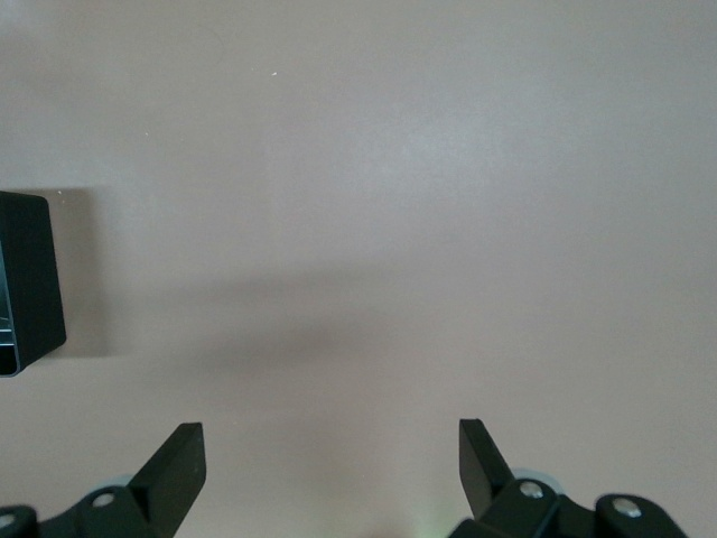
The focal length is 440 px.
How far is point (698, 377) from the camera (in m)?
0.634
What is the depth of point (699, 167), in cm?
58.6
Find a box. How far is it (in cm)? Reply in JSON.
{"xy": [25, 280], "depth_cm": 55.4}
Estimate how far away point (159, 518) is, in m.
0.121
